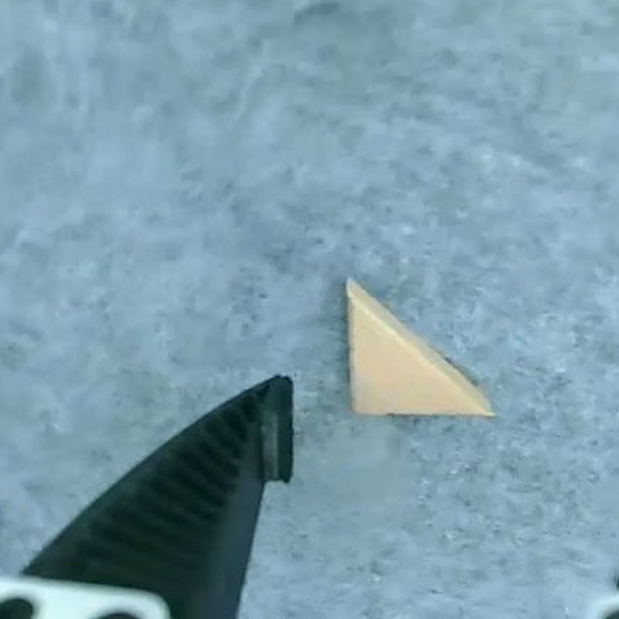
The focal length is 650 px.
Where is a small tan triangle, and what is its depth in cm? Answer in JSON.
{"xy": [402, 362], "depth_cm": 15.6}
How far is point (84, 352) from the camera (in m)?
0.169
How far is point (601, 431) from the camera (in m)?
0.169
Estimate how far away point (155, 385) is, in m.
0.172
